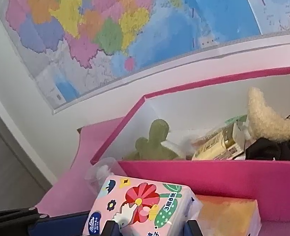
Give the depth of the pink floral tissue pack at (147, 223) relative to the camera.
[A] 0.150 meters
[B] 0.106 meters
[B]
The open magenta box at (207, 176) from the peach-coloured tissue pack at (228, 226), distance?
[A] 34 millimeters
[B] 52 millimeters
[B]
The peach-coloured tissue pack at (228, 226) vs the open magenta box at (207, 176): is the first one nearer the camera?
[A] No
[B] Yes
[B]
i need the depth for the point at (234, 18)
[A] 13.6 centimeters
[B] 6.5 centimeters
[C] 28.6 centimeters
[C]
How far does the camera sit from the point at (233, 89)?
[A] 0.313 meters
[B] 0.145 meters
[A]
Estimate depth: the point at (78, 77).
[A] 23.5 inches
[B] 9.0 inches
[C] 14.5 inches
[A]
